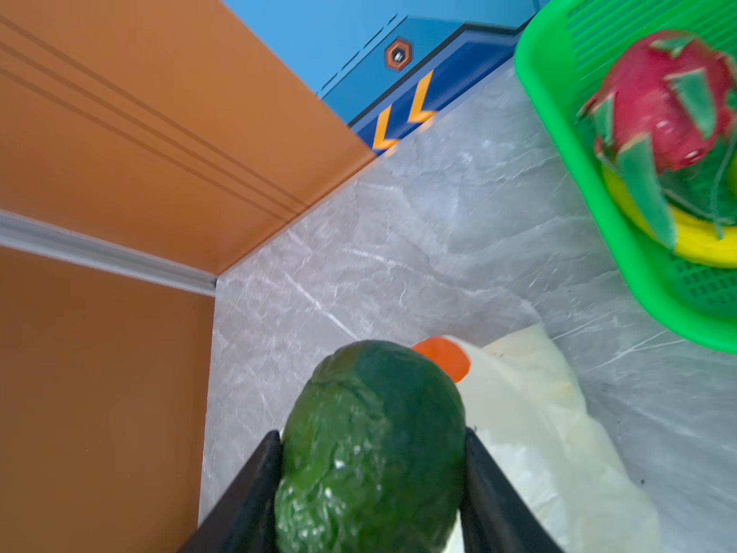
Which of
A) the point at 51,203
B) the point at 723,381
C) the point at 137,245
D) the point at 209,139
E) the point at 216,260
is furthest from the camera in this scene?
the point at 216,260

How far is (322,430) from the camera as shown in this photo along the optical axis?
78 millimetres

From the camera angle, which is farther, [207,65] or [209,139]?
[209,139]

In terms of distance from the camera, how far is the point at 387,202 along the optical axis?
55.1 cm

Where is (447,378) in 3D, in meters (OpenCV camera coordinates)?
(0.023, 0.028, 0.092)

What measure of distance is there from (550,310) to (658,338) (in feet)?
0.302

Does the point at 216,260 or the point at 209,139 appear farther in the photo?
the point at 216,260

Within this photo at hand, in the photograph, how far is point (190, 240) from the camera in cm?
76.7

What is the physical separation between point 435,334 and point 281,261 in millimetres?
416

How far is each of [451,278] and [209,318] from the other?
71.9cm

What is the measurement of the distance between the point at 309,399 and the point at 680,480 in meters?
0.353

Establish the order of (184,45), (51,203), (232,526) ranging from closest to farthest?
(232,526) < (184,45) < (51,203)

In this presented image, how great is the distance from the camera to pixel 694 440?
26.2cm

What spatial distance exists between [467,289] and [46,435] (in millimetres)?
768

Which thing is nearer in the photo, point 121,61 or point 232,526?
point 232,526

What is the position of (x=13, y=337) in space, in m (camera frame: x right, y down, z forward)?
(-0.654, 0.104, 0.578)

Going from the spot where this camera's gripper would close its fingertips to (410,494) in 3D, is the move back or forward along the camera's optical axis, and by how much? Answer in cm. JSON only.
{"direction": "back", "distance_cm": 2.4}

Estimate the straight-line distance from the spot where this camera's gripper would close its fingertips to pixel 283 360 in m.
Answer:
0.555

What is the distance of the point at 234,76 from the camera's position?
1.511 feet

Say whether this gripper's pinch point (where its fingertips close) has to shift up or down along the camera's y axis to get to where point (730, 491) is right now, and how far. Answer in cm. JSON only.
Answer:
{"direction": "down", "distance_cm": 11.0}

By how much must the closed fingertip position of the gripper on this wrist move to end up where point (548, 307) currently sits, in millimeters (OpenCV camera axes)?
(206, -15, 258)

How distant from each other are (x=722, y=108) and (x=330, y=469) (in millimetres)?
388

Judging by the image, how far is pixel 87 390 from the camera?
0.629 metres

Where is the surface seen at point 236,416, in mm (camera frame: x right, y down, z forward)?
(-276, 273, 659)

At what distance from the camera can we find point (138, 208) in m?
0.654

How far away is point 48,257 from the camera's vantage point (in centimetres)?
65.5

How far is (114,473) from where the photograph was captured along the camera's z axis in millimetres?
615
